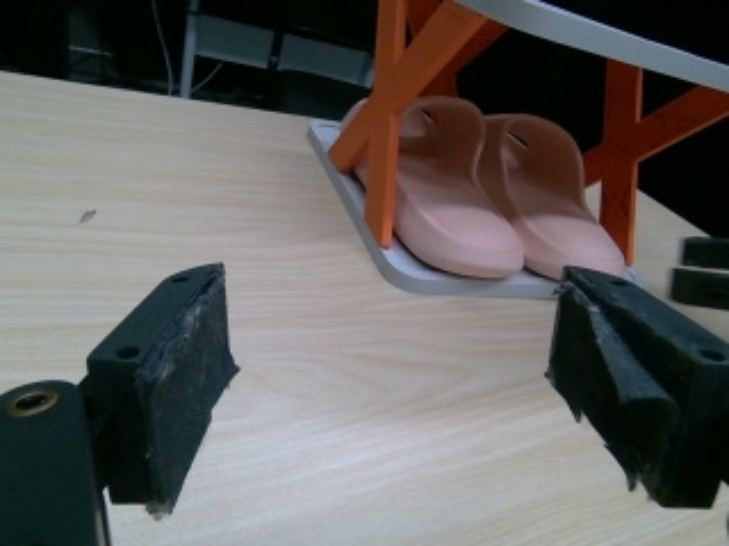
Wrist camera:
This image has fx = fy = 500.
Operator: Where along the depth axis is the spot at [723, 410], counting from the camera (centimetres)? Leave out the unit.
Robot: 6.8
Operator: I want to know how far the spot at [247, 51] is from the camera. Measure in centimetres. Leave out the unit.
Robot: 186.1
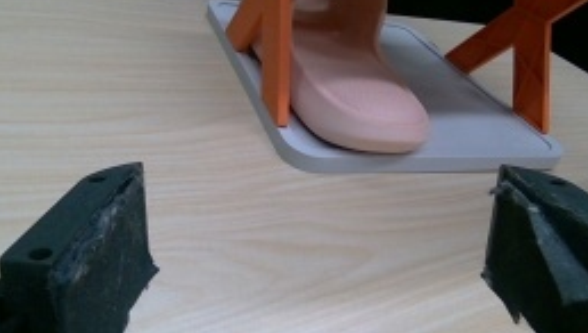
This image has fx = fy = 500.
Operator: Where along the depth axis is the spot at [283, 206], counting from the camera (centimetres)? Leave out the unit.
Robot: 27.4
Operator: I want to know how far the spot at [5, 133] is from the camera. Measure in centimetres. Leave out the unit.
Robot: 26.2
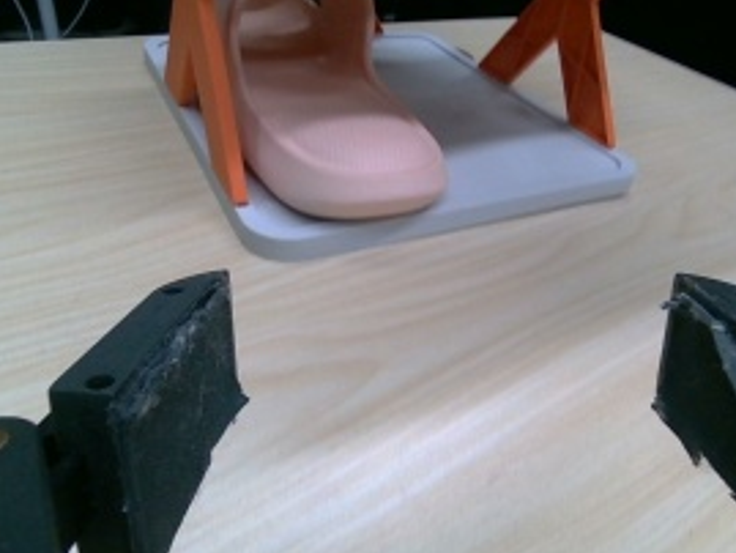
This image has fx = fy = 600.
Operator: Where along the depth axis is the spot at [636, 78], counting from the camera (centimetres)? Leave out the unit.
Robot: 53.6
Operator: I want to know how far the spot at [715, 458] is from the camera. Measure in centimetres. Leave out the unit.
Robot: 8.0
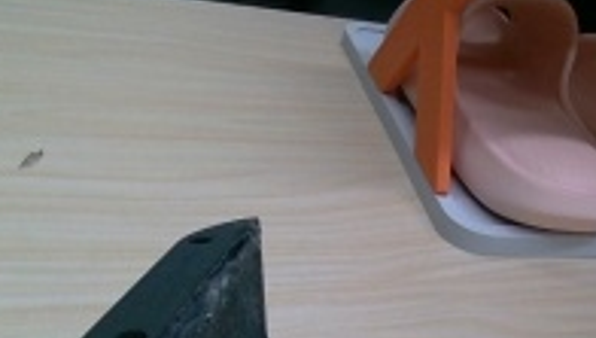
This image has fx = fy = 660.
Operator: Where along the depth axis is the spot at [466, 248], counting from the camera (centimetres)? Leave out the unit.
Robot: 30.5
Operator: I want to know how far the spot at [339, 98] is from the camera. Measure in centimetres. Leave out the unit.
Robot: 42.1
